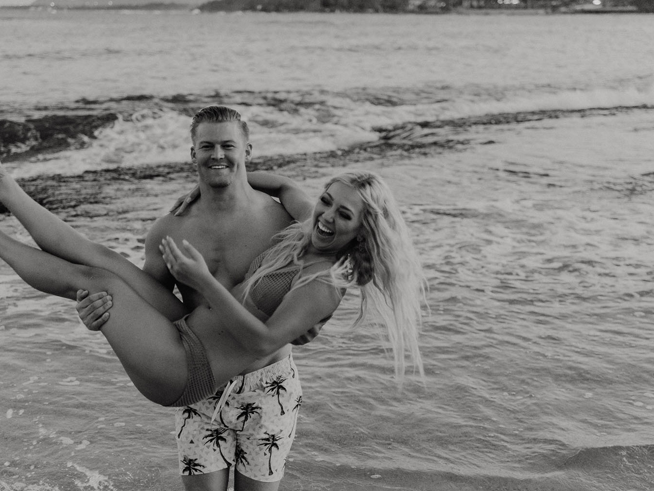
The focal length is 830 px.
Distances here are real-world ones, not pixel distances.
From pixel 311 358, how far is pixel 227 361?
3213mm

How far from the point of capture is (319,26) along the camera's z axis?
251 ft

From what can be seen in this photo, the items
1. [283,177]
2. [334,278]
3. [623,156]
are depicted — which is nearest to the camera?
[334,278]

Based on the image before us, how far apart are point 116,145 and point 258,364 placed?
14093mm

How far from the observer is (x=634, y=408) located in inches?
234

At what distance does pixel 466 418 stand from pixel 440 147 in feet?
42.4

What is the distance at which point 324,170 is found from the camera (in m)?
15.5

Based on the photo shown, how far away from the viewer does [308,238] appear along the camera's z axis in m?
3.69

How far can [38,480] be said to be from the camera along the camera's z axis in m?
4.76

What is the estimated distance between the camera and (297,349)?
279 inches

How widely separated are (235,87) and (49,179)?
1330 cm

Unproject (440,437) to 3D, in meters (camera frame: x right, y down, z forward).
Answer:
(0.74, 1.26, 5.49)

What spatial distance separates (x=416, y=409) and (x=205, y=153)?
2.88 meters

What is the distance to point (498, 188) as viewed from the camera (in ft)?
44.7

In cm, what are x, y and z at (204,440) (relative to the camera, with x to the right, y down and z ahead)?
(-57, 90, 378)

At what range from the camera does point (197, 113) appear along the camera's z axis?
151 inches

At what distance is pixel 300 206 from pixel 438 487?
1.97 m

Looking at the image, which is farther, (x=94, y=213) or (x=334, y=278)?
(x=94, y=213)

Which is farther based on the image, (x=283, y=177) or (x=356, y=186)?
(x=283, y=177)

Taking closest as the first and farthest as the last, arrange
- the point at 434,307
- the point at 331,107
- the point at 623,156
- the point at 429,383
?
the point at 429,383, the point at 434,307, the point at 623,156, the point at 331,107

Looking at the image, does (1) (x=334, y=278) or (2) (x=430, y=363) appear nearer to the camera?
(1) (x=334, y=278)

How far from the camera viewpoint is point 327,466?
5.10 metres

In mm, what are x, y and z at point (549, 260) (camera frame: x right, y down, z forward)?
(2510, 166, 9553)
